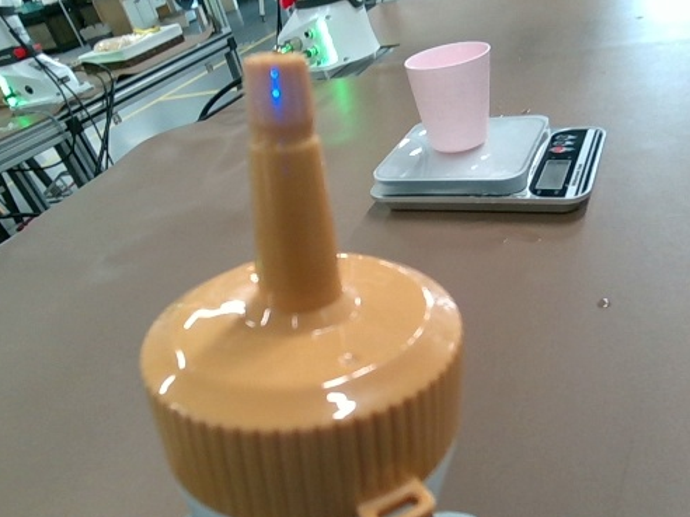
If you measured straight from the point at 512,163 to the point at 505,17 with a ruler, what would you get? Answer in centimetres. around 78.6 centimetres
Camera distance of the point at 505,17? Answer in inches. around 44.1 inches
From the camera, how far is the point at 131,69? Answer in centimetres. around 177.8 centimetres
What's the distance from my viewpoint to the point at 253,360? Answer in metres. around 0.076 metres
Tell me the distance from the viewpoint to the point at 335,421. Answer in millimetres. around 68 millimetres
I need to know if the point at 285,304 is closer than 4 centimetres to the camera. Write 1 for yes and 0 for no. 0
